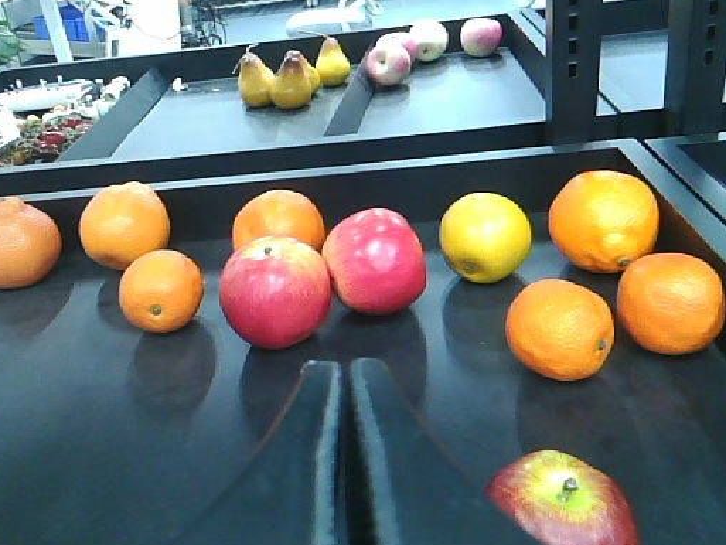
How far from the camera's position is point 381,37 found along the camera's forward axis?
1383 mm

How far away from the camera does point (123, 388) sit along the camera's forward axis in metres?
0.589

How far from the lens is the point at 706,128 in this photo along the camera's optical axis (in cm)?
76.2

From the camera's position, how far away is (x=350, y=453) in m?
0.104

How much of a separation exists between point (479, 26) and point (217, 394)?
106.4 cm

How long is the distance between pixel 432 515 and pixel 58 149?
1235 millimetres

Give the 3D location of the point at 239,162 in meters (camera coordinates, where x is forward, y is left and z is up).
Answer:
(0.892, 0.158, 0.141)

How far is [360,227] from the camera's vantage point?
606mm

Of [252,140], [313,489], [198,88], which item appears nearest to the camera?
[313,489]

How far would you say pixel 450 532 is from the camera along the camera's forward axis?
7.1 centimetres

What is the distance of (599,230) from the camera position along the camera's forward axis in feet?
2.028

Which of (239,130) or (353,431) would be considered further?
(239,130)

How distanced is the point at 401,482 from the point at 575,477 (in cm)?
29.7

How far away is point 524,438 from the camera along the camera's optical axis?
1.584 feet

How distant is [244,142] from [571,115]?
54.0cm

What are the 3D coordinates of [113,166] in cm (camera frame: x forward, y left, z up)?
(89.9, 32.3, 13.7)

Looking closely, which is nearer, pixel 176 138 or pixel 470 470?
pixel 470 470

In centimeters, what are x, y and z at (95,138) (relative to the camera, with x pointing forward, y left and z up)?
(114.3, 44.1, 22.2)

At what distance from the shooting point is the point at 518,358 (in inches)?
22.11

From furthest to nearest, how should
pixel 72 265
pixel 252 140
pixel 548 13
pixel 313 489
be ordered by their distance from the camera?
pixel 252 140, pixel 72 265, pixel 548 13, pixel 313 489

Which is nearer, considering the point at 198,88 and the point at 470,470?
the point at 470,470

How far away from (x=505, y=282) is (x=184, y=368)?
0.303 m

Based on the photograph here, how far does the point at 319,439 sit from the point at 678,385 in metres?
0.483
